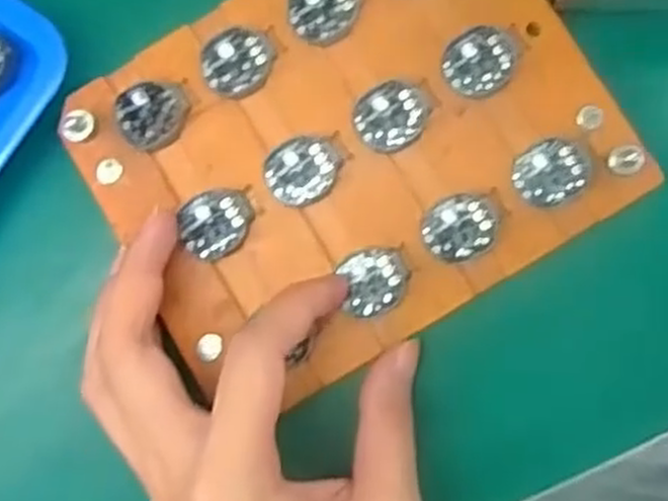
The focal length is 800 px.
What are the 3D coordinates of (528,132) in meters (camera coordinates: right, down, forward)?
(0.073, -0.045, 0.298)

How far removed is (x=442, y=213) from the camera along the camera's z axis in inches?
11.80

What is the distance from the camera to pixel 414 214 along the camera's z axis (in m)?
0.30

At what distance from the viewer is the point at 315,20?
0.994 feet

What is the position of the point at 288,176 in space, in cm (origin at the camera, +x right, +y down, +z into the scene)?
(-1.7, -2.8, 30.5)

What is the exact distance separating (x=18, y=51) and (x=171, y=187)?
8.4 cm

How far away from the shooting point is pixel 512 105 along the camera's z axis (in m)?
0.30

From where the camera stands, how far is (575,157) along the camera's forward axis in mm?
294

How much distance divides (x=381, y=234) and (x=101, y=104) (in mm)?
120

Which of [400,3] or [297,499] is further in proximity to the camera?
[400,3]

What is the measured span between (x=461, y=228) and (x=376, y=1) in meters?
0.09

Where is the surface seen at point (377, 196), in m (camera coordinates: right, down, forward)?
(0.017, -0.021, 0.305)

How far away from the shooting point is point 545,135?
0.975 ft

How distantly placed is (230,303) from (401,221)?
2.85 inches

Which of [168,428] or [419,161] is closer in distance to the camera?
[168,428]

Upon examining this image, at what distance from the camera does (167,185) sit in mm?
311

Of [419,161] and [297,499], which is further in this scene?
[419,161]

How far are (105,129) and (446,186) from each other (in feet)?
0.44

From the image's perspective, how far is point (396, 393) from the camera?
297 millimetres

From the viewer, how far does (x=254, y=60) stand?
0.30 metres

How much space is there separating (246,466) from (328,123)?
12.8 cm
